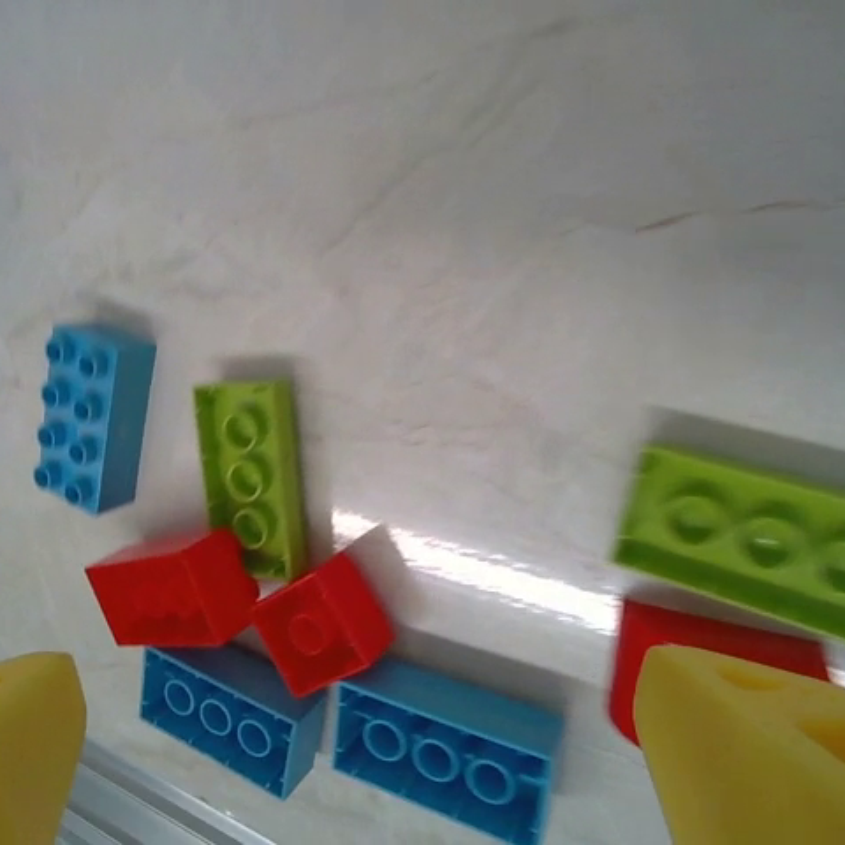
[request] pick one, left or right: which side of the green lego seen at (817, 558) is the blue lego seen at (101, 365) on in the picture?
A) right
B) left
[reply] B
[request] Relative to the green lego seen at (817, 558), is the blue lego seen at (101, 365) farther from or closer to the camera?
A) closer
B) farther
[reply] B
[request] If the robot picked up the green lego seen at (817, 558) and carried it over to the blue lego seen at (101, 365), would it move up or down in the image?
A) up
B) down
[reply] A
